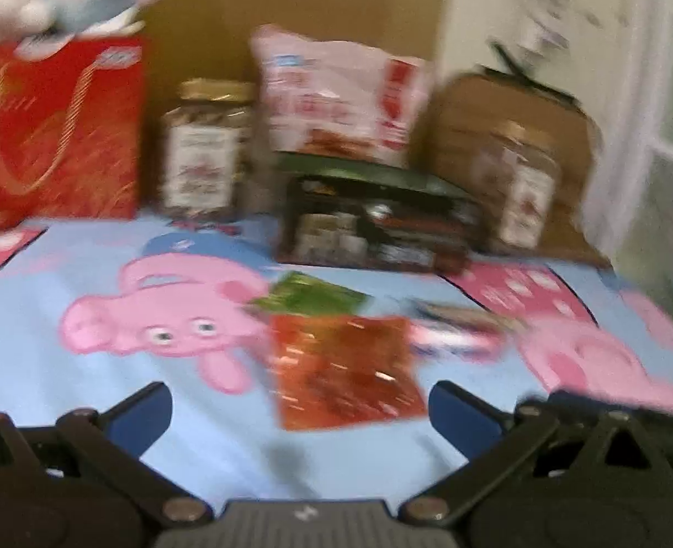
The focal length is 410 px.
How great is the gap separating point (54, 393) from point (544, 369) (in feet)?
1.10

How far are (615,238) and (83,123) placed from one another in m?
0.85

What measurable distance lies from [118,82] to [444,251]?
1.184 ft

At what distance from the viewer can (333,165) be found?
1.339 ft

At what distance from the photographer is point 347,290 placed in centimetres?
33.9

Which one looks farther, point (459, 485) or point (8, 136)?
point (8, 136)

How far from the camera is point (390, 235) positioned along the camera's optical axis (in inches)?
14.86

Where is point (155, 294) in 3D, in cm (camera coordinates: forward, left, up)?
(27.8, 13.0, -1.4)

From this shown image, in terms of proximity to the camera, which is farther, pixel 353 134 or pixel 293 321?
pixel 353 134

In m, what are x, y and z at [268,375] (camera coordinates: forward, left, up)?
(0.231, 0.039, -0.058)

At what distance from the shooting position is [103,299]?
0.26m

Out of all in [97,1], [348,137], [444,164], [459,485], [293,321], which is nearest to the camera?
[459,485]

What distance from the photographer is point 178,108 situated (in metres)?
0.37

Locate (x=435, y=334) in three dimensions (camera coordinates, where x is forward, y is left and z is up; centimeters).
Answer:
(26.9, -6.6, -4.0)

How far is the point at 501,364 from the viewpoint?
288mm

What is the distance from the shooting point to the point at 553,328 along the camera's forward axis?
35.4 cm

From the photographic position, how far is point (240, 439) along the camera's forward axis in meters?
0.18

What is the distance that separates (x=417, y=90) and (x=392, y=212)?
0.830 ft

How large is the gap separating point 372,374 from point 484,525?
7.01 inches

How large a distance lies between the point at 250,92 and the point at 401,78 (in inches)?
8.41

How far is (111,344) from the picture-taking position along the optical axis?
21.7 centimetres

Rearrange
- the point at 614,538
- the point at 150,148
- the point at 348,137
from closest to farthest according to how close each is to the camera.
the point at 614,538
the point at 150,148
the point at 348,137
